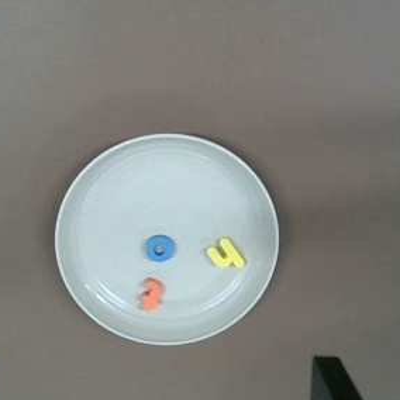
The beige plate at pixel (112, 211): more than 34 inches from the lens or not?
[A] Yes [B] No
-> B
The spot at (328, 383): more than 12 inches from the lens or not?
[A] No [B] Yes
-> A
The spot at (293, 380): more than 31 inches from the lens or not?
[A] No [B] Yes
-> A
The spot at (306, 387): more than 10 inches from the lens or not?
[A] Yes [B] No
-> A
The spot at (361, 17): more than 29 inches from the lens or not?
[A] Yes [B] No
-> B
